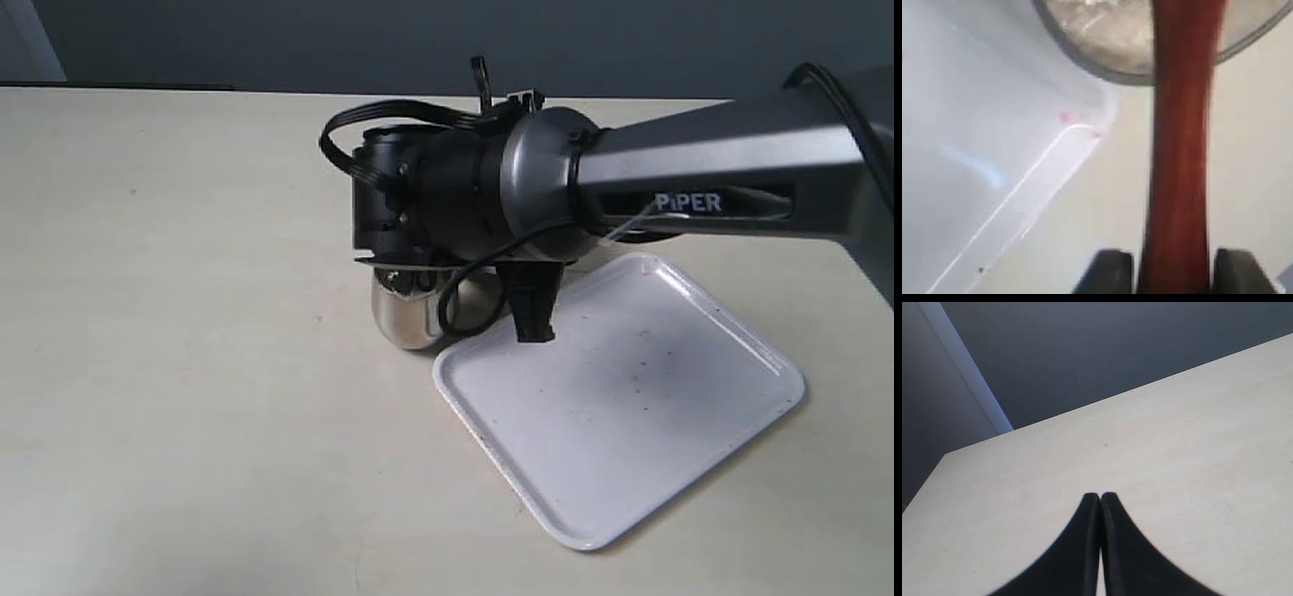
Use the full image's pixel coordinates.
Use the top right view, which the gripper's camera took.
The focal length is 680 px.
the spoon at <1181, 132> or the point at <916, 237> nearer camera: The spoon at <1181, 132>.
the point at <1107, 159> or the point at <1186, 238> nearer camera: The point at <1186, 238>.
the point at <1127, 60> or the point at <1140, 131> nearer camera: The point at <1127, 60>.
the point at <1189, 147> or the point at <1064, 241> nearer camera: The point at <1189, 147>.
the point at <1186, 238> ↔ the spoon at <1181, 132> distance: 1.7 centimeters.
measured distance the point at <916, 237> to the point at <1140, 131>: 11.4 centimeters.
